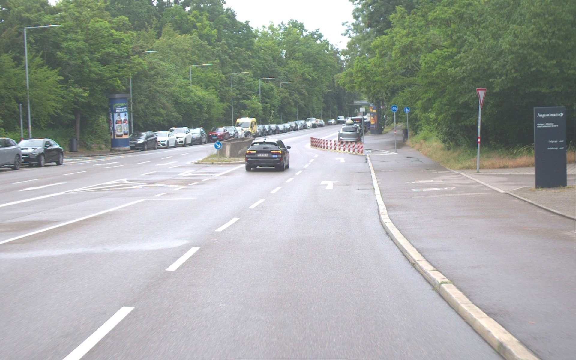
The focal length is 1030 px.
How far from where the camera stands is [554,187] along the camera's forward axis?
88.1ft

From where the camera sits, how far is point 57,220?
69.0 feet

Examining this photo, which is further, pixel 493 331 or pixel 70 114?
pixel 70 114

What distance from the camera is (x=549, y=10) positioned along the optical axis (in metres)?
40.9

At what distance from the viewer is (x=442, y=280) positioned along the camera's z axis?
11.9 m

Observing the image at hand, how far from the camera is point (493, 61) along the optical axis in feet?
140

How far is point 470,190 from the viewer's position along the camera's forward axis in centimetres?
2890

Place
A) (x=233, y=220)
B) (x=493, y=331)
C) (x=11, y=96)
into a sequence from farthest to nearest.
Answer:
(x=11, y=96) > (x=233, y=220) > (x=493, y=331)

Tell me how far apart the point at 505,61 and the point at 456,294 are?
32593mm

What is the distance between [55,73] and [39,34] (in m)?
5.20

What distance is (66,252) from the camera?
50.3 feet

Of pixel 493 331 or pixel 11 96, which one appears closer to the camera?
pixel 493 331

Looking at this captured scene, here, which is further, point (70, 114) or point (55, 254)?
point (70, 114)

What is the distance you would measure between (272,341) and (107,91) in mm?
68173

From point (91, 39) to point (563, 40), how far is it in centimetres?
4359

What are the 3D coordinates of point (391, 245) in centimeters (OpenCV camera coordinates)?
(174, 112, 1687)

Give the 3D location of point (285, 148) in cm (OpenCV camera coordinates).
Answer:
(-1, -119, 4496)

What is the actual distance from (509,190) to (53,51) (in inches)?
2118

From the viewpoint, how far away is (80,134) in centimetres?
7424

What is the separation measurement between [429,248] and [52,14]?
61270 millimetres

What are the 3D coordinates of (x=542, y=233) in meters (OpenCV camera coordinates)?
(4.12, 0.92, 16.54)

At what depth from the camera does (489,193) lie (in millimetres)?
27624

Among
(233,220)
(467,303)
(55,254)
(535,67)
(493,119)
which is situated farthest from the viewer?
(493,119)
